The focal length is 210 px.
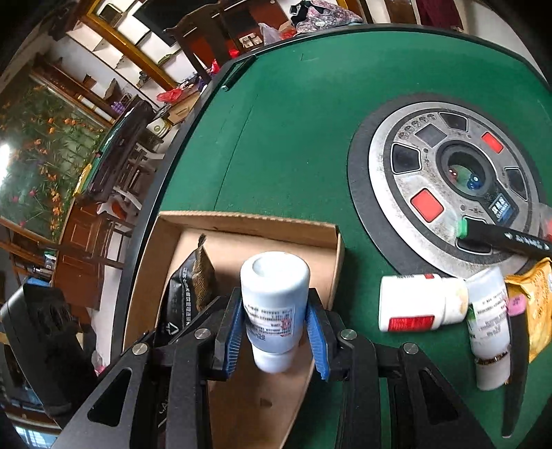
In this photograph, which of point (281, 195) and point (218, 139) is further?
point (218, 139)

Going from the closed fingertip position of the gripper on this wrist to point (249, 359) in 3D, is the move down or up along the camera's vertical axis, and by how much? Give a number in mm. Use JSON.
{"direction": "down", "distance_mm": 66}

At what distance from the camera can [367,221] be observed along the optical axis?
155 mm

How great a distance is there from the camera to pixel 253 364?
0.156 metres

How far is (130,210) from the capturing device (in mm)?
1918

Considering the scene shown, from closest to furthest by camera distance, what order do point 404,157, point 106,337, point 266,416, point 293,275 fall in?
1. point 293,275
2. point 266,416
3. point 404,157
4. point 106,337

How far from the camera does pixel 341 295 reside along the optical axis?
148mm

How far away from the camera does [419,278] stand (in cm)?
10.9

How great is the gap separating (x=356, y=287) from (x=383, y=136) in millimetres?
146

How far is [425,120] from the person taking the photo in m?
0.151

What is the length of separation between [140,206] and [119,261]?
2.281 ft

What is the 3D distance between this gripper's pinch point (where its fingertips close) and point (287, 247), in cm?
6.1

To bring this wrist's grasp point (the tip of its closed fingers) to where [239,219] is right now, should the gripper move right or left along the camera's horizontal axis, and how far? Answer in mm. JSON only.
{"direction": "left", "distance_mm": 28}

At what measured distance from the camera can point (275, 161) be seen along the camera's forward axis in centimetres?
22.2

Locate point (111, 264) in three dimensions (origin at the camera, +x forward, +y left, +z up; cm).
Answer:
(142.0, 137.8, -22.1)

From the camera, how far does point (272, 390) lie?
5.50 inches

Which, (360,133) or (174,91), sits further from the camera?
(174,91)

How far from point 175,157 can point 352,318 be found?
1.179 feet

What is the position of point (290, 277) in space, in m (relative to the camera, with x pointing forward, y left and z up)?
(0.099, -0.008, -0.018)

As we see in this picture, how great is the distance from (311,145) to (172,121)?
104.44 inches

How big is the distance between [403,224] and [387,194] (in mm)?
29

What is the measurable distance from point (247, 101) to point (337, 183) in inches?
9.48

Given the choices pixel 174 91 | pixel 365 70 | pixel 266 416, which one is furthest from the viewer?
pixel 174 91

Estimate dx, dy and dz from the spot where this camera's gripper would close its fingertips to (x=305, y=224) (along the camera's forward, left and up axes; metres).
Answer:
(0.009, -0.021, 0.046)

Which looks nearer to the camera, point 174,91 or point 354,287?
point 354,287

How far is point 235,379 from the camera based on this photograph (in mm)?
156

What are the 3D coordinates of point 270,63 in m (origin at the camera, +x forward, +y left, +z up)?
(0.330, 0.003, 0.364)
